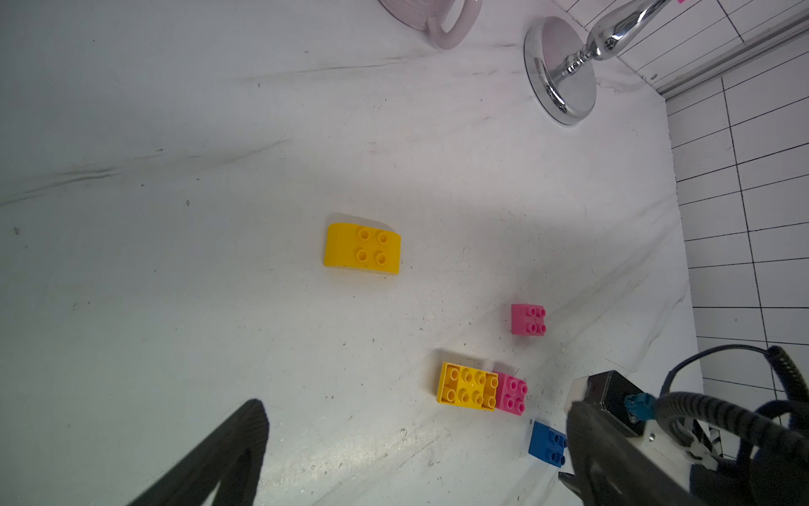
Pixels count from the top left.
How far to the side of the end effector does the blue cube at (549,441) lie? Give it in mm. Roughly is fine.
right 140 mm

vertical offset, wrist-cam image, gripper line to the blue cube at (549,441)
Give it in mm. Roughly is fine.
down 217 mm

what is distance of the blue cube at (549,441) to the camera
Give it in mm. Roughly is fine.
305 mm

